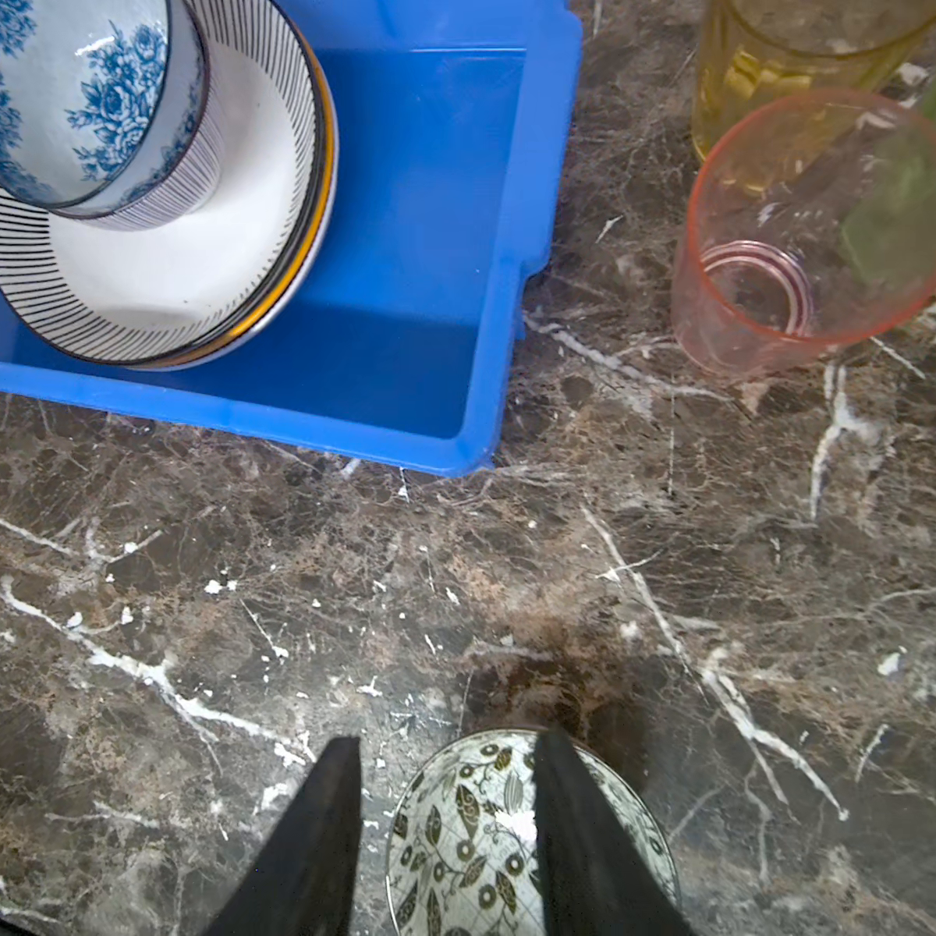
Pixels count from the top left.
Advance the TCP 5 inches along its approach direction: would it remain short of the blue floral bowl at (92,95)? yes
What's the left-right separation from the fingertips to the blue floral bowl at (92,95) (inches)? 7.1 to the left
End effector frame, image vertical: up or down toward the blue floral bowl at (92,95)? up
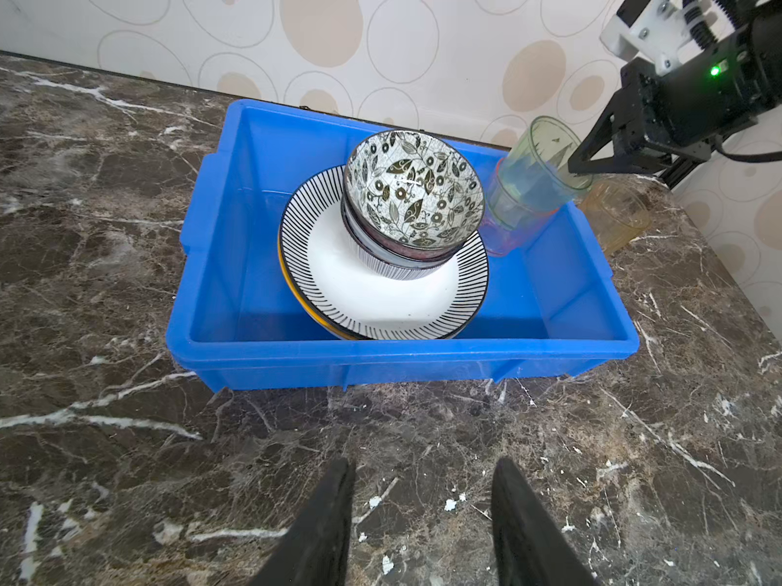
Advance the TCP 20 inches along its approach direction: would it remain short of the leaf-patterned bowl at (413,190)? no
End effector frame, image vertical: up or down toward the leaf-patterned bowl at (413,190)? up
